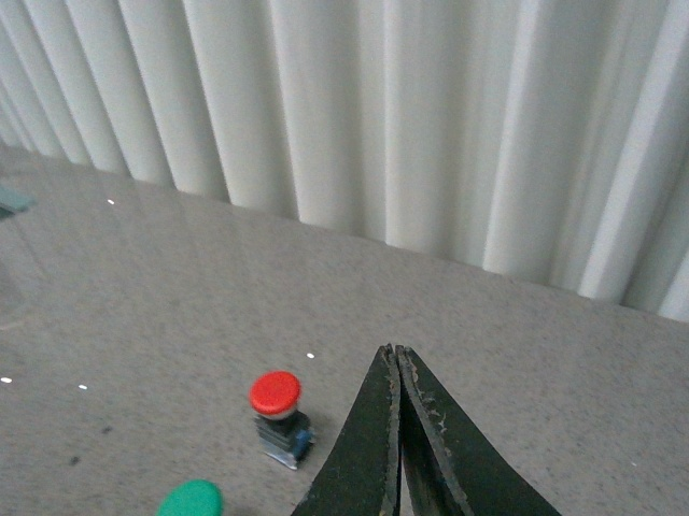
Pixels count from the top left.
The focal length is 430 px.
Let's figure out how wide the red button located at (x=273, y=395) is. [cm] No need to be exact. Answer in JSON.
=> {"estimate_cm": 4}
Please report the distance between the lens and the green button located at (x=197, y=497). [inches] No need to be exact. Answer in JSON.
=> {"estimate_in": 10}
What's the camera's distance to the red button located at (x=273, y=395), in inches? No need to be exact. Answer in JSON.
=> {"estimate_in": 12}
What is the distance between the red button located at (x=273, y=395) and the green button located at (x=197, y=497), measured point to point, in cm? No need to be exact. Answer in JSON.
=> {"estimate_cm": 8}
